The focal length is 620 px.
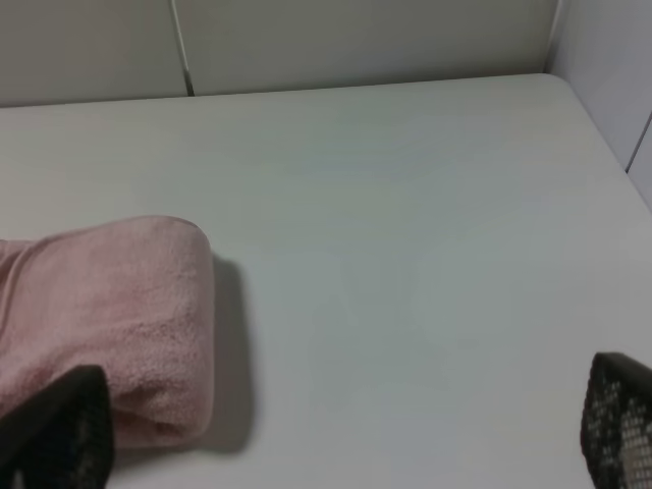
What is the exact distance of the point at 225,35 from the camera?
0.655m

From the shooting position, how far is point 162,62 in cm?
66.9

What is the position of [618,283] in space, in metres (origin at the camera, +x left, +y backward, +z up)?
(-0.226, -0.486, -0.029)

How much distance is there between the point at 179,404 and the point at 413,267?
21.8 centimetres

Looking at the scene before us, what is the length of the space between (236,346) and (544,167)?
13.17 inches

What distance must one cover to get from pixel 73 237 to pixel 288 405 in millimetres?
197

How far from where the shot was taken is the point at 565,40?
68.6 cm

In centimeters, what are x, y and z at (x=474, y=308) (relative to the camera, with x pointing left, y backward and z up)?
(-11.1, -47.0, -4.7)

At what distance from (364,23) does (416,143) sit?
15.2cm

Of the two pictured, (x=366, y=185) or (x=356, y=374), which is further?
(x=366, y=185)

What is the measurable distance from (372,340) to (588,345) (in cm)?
15.4

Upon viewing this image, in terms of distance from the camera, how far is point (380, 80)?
2.353ft

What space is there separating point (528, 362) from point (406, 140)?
26.6 cm

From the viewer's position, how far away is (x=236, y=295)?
0.478m

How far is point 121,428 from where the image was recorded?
0.383 m

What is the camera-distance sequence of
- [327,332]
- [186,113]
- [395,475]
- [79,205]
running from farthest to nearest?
[186,113] > [79,205] > [327,332] > [395,475]

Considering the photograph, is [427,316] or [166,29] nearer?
[427,316]

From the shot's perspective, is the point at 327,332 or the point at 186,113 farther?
the point at 186,113

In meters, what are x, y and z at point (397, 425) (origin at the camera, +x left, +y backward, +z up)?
(-0.046, -0.405, -0.117)

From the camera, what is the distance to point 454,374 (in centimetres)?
43.1

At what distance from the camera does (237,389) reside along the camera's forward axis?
423 mm

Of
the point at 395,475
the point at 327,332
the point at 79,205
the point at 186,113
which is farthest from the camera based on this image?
the point at 186,113

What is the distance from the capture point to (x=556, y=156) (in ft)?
1.950
